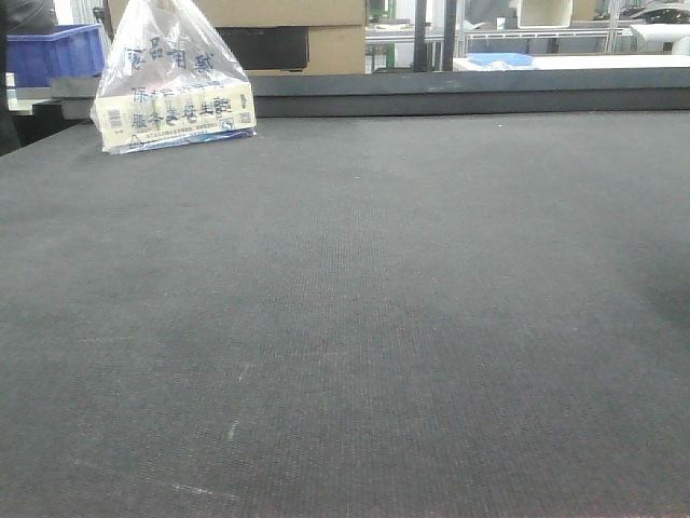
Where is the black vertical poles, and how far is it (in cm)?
(419, 29), 204.9 cm
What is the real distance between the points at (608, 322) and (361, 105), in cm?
77.7
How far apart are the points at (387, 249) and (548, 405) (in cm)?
21.7
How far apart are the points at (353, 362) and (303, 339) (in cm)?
4.1
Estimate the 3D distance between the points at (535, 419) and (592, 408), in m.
0.032
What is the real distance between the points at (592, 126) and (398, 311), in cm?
70.1
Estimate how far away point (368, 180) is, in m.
0.660
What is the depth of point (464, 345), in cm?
32.8
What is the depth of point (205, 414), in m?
0.274
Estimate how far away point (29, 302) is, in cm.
38.5
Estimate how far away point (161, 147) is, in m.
0.828
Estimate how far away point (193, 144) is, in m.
0.847
